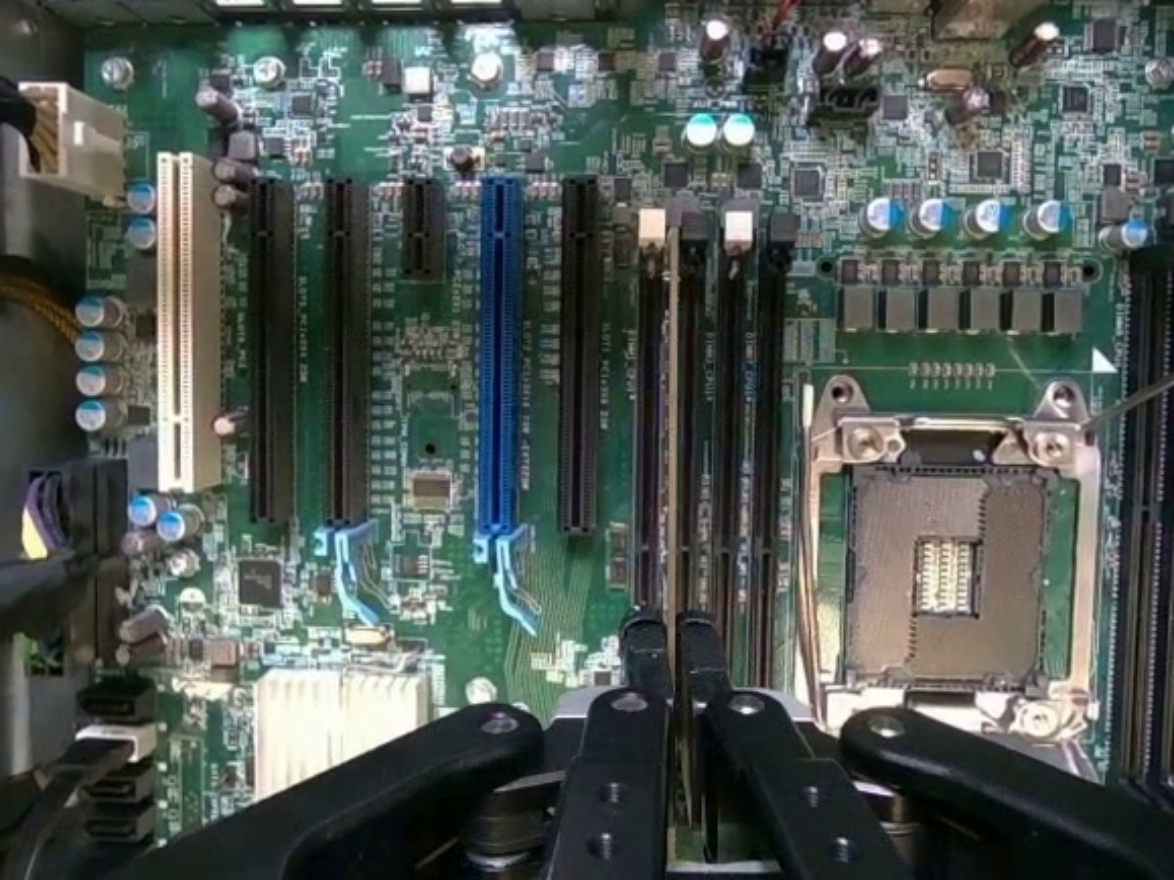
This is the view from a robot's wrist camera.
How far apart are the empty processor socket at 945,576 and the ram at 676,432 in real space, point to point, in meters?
0.080 m

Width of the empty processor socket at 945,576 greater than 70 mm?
no

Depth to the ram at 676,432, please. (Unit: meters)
The depth is 0.203 m.

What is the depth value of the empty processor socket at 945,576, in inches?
Depth: 8.1 in.

